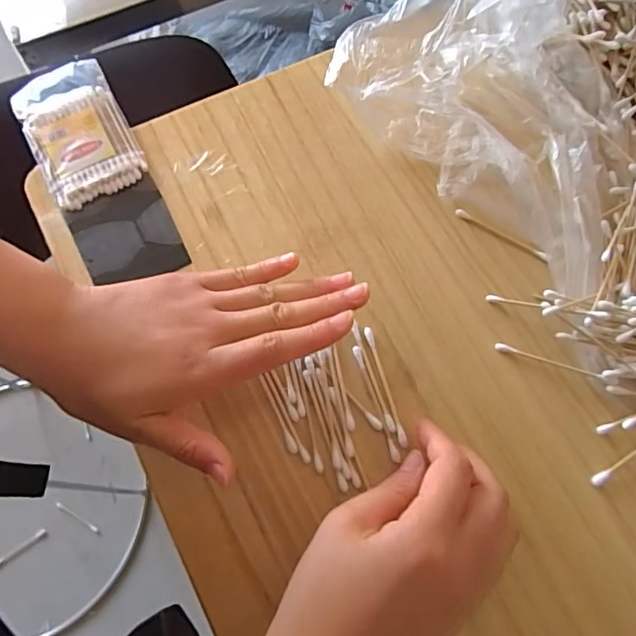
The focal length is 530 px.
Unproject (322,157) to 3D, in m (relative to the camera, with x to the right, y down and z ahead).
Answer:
(0.004, -0.117, 0.377)

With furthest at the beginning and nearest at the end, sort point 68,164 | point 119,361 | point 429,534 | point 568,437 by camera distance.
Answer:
point 68,164, point 568,437, point 119,361, point 429,534

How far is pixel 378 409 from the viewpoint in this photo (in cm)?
31.4

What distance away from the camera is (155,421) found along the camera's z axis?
27.2cm

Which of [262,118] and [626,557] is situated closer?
[626,557]

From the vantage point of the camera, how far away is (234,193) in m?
0.365

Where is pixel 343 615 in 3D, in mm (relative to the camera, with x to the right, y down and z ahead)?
(11, 119, 220)

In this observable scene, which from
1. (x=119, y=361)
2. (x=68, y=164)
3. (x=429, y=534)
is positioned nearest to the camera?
(x=429, y=534)

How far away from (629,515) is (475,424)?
0.317 ft

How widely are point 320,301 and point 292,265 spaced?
0.095 ft

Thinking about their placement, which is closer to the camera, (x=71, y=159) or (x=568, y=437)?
(x=568, y=437)

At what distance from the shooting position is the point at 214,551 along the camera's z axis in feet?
0.959

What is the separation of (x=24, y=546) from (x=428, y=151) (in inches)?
30.45

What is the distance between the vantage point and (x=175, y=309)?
0.285 meters

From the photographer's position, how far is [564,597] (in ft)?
0.927

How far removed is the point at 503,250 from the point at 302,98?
0.188 m

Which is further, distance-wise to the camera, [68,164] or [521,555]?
[68,164]

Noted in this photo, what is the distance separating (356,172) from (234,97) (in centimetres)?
11.4

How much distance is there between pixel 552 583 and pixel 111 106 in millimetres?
411

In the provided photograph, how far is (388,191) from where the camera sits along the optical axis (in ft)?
1.199

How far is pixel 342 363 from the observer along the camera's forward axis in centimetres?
32.3

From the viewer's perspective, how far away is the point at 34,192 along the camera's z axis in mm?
365

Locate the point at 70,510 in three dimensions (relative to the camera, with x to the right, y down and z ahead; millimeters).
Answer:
(-352, 273, 795)
